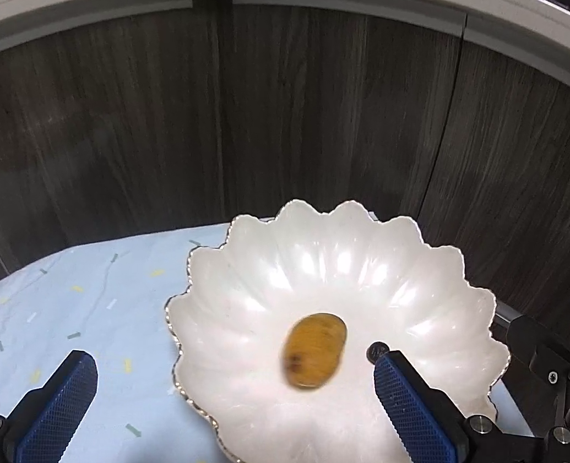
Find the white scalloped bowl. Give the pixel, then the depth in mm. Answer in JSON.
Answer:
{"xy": [405, 268], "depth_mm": 340}

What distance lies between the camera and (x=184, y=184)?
598mm

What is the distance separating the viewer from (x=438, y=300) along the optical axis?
0.312 m

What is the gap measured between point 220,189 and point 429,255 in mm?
474

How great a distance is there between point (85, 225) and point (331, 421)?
43.8 cm

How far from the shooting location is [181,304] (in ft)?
0.819

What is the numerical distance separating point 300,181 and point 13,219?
444 mm

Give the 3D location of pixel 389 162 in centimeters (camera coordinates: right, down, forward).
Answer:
(14.4, -9.5, 44.3)

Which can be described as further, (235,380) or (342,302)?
(342,302)

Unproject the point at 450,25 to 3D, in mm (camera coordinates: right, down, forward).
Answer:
(194, -231, 296)

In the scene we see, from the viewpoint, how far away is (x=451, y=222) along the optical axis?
422 millimetres

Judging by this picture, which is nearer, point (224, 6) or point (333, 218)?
point (333, 218)

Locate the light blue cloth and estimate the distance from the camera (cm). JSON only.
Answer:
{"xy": [47, 323], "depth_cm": 27.6}

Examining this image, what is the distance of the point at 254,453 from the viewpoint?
17.8cm

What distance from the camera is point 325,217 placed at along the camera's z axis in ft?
1.172

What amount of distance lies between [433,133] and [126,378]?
428mm

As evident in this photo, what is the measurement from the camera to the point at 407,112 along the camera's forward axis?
0.390 meters

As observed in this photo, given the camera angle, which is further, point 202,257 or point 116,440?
point 202,257

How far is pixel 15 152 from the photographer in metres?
0.314
